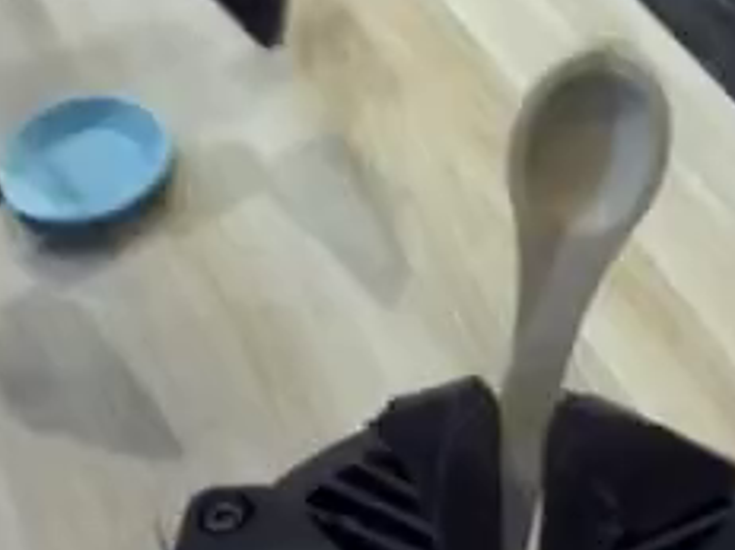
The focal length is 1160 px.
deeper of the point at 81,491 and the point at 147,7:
The point at 147,7.
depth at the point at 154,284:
20.5 inches.
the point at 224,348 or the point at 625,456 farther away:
The point at 224,348.
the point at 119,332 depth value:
19.9 inches.
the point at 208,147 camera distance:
22.4 inches.
